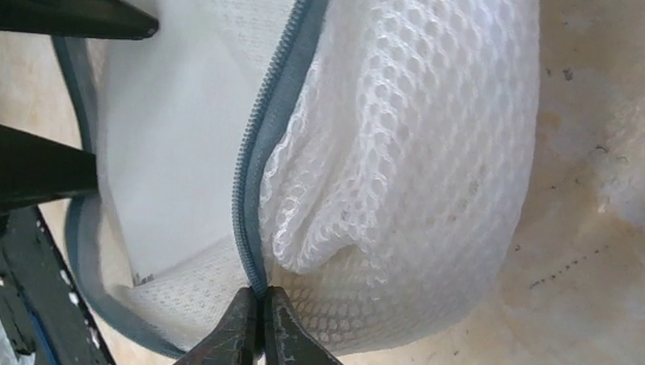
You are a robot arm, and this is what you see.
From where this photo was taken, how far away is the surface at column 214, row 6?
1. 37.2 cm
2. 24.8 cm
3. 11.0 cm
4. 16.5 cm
4
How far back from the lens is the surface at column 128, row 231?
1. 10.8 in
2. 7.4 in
2
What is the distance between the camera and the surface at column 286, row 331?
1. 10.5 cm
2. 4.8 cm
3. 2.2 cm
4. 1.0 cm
1
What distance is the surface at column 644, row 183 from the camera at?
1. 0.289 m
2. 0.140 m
2
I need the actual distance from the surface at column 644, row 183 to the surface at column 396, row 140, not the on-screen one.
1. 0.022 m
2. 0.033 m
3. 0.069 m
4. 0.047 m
3
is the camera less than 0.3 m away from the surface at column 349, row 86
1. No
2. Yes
2
